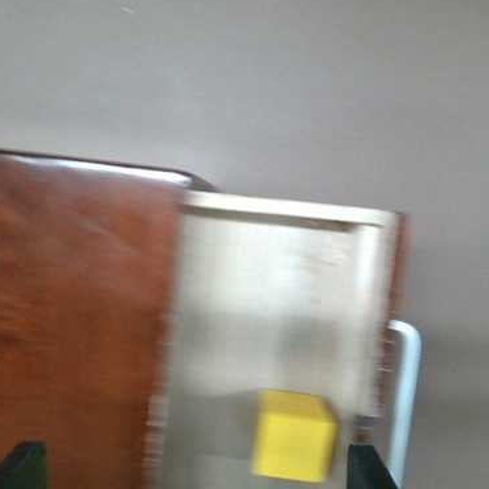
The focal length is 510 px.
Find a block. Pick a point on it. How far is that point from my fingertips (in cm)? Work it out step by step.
Where the fingertips would meet: pixel (197, 455), depth ≈ 16.4 cm
Block: pixel (298, 427), depth ≈ 36.7 cm
Ahead = object depth - fingertip depth = 36.7 - 16.4 = 20.3 cm
Right of the fingertips ≈ 5.9 cm
Down from the fingertips ≈ 5.6 cm
Distance = √(ahead² + right² + down²) = √(20.3² + 5.9² + 5.6²) = 21.9 cm
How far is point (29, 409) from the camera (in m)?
0.326
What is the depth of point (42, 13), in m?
0.501
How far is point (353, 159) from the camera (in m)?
0.508
